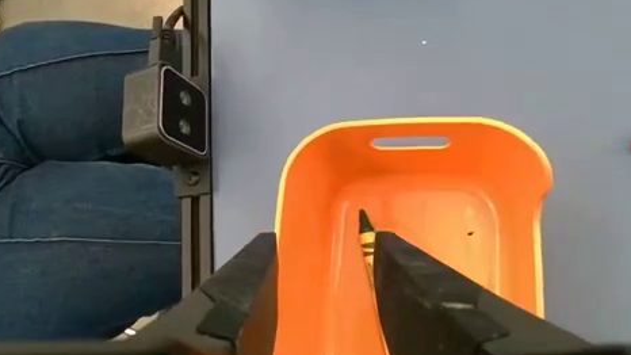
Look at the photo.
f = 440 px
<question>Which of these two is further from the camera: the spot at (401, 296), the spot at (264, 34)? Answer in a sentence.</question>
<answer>I'd go with the spot at (264, 34).</answer>
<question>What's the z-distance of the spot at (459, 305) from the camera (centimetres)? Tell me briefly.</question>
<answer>Roughly 7 centimetres from the viewpoint.</answer>
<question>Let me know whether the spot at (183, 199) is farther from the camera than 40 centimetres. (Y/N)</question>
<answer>N.</answer>
